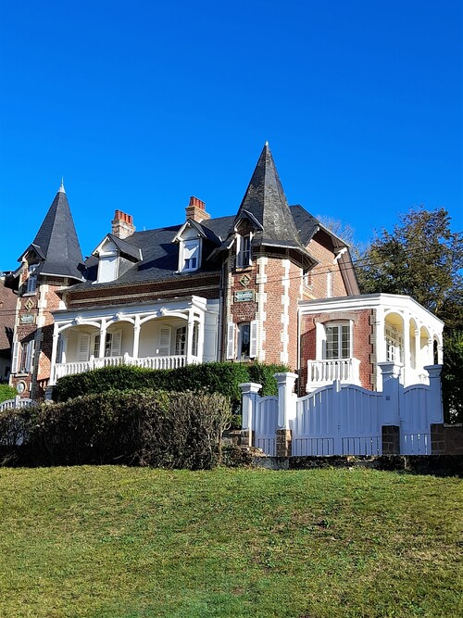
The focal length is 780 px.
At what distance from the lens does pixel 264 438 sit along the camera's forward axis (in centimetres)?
1775

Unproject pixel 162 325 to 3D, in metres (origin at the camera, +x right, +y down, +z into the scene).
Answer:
(-2.90, 0.70, 32.88)

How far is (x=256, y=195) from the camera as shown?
31578 millimetres

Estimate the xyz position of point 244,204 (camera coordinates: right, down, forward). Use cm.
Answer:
(50, -422, 3152)

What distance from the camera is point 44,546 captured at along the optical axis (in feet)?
38.8

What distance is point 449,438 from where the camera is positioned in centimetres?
1528

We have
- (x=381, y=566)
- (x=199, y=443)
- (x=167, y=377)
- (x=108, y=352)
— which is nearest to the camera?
(x=381, y=566)

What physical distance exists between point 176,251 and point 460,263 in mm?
14226

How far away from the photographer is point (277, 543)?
10656 millimetres

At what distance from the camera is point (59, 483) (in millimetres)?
15766

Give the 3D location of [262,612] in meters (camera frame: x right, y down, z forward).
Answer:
(0.33, 3.27, 8.43)

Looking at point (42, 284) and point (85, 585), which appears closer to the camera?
point (85, 585)

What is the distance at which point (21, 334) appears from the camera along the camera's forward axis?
3547 centimetres

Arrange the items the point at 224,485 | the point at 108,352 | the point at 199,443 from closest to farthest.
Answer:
the point at 224,485 < the point at 199,443 < the point at 108,352

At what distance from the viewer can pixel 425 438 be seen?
15.4 metres

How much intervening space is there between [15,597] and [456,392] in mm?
9346

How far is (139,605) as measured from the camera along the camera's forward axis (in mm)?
9016

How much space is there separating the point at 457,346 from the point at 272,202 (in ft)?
54.4

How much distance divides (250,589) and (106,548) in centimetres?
297

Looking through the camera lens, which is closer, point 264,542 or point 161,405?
point 264,542

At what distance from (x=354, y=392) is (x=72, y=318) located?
62.9 feet

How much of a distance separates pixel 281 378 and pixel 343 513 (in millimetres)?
6233

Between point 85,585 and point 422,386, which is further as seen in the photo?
point 422,386
